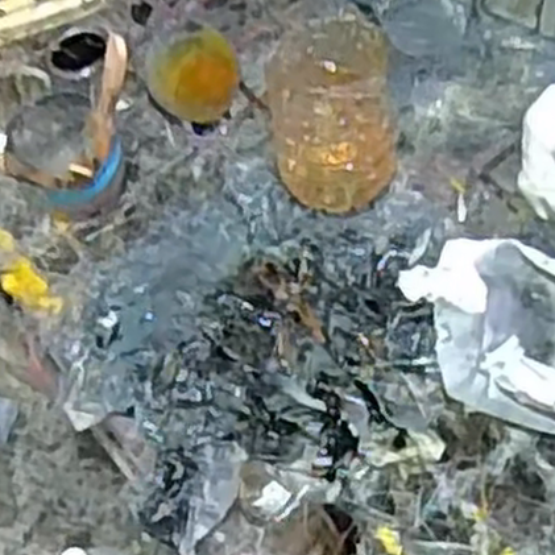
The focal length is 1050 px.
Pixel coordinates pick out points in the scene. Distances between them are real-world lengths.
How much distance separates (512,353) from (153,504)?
240mm

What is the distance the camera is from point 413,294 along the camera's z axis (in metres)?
0.65

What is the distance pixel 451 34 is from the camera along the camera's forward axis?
2.540 ft

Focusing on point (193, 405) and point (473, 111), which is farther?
point (473, 111)

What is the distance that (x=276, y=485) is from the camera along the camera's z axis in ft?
2.08

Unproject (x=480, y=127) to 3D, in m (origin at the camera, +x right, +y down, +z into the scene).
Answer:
(0.141, -0.104, 0.739)

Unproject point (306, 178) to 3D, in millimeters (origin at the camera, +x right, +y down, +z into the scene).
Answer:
(20, -64, 703)

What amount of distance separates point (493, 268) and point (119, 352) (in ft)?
0.80

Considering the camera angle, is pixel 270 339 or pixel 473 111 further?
pixel 473 111

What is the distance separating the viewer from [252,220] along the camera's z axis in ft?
2.36

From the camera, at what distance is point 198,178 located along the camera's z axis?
2.476 ft

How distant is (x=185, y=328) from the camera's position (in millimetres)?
671

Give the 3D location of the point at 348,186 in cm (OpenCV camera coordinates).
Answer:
(4.7, -5.8, 69.3)

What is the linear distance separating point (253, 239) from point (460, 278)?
0.15 meters

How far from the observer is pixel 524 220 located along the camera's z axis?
0.71 meters

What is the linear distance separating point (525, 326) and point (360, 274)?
0.361 ft

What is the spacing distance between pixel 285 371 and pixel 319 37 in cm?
20.9

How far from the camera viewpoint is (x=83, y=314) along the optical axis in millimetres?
708

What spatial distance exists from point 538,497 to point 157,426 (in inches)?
9.43

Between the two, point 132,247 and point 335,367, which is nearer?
point 335,367

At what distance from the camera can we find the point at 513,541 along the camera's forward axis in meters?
0.61
